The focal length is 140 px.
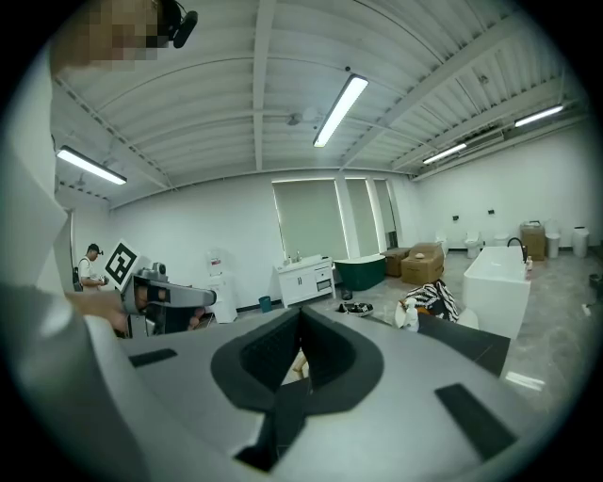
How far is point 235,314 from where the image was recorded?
2.35m

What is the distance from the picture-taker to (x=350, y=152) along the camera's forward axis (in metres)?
2.65

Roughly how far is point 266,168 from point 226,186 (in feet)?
2.87

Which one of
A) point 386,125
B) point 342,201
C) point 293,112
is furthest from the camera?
point 342,201

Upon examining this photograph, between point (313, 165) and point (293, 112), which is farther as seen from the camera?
point (313, 165)

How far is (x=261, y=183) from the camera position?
9.073 feet

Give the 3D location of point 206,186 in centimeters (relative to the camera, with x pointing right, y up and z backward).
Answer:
(-189.3, 107.7, -247.2)

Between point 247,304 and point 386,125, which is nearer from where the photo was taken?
point 386,125

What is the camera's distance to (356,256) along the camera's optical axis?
322.5 cm

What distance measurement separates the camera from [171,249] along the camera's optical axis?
223.7cm

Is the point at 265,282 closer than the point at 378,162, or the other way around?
the point at 265,282

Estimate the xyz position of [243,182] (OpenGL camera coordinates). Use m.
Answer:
(-1.161, 1.183, -2.669)

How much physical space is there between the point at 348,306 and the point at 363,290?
0.82 meters

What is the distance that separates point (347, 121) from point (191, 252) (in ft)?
11.68

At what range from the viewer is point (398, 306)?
123.8cm

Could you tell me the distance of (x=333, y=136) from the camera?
2114 millimetres

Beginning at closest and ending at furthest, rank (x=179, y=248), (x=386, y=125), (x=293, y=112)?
(x=293, y=112) < (x=386, y=125) < (x=179, y=248)

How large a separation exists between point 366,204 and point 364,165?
3.330 feet

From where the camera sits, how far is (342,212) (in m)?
3.25

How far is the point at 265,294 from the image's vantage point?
8.814 ft

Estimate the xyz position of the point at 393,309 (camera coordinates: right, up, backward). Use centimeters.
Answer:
(133.1, -99.5, -170.9)

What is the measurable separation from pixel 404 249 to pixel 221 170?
4.28 m

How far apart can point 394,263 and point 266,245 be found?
269.9 centimetres
